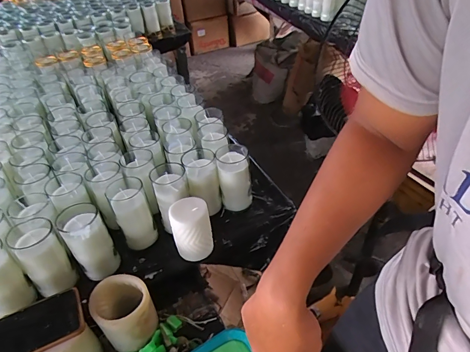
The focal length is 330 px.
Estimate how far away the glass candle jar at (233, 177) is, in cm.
69.7
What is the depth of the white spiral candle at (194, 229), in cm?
61.7
